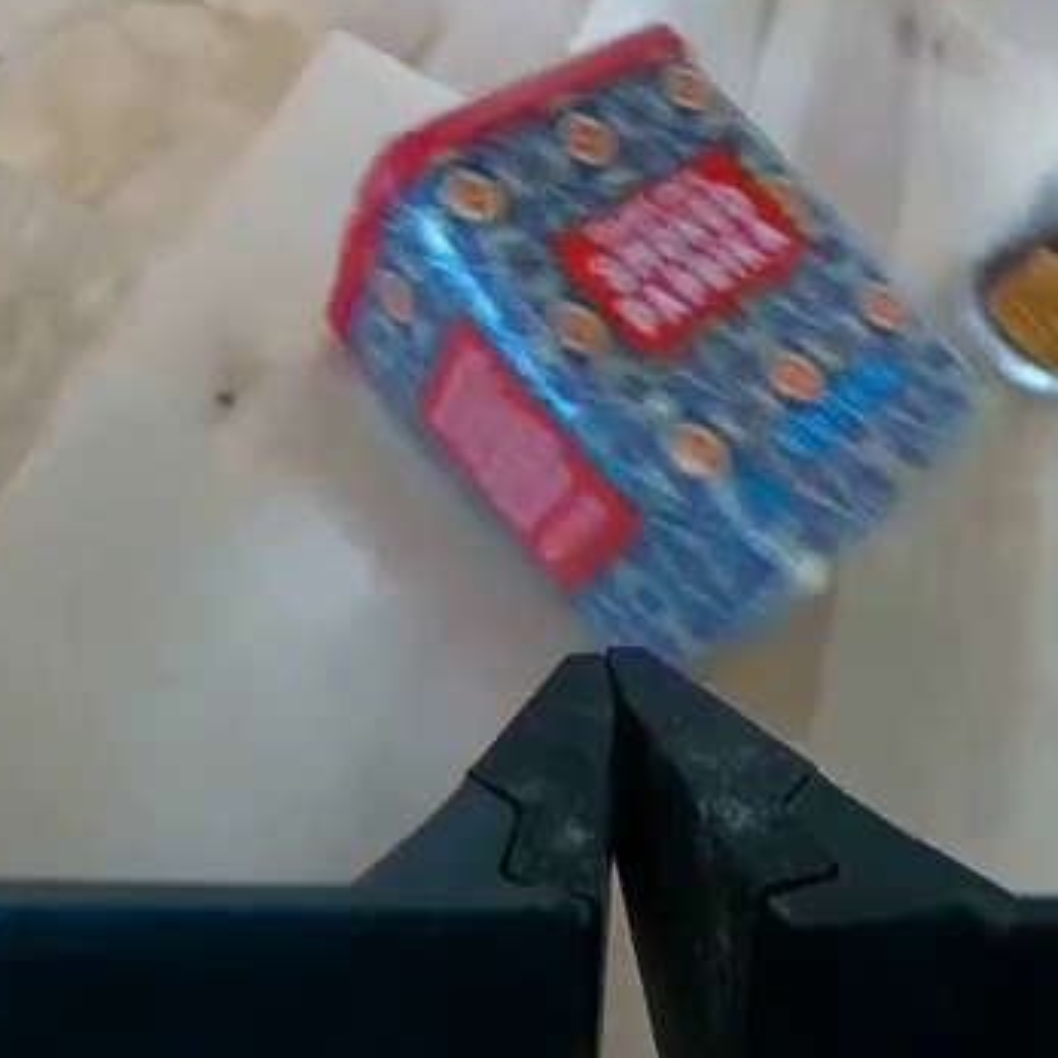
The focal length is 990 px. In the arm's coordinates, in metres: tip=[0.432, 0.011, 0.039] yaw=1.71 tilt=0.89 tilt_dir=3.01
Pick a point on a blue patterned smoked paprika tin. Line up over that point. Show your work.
Blue patterned smoked paprika tin: at (614, 309)
Going straight down, the gripper lands at: (478, 781)
Offset right in the image ≈ 0.003 m
Offset up in the image ≈ 0.052 m
Image right, in the arm's axes = (cos(yaw), sin(yaw)) = (cos(1.71), sin(1.71)) = (-0.139, 0.990)
Image up, in the arm's axes = (-sin(yaw), cos(yaw)) = (-0.990, -0.139)
Move = offset right × image right + offset up × image up = 0.003 × (-0.139, 0.990) + 0.052 × (-0.990, -0.139) = (-0.052, -0.004) m
Goal = tip + move = (0.432, 0.011) + (-0.052, -0.004) = (0.380, 0.007) m
Distance to move = √((-0.052)² + (-0.004)²) = 0.052 m
Lined up before the move (within 0.02 m)? 0.052 ≥ 0.02, so no
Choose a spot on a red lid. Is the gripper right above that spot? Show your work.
Red lid: at (650, 47)
Going straight down, the gripper lands at: (478, 781)
Offset right in the image ≈ 0.010 m
Offset up in the image ≈ 0.102 m
Image right, in the arm's axes = (cos(yaw), sin(yaw)) = (cos(1.71), sin(1.71)) = (-0.139, 0.990)
Image up, in the arm's axes = (-sin(yaw), cos(yaw)) = (-0.990, -0.139)
Move = offset right × image right + offset up × image up = 0.010 × (-0.139, 0.990) + 0.102 × (-0.990, -0.139) = (-0.102, -0.004) m
Goal = tip + move = (0.432, 0.011) + (-0.102, -0.004) = (0.330, 0.007) m
Distance to move = √((-0.102)² + (-0.004)²) = 0.102 m
Lined up (within 0.02 m)? 0.102 ≥ 0.02, so no
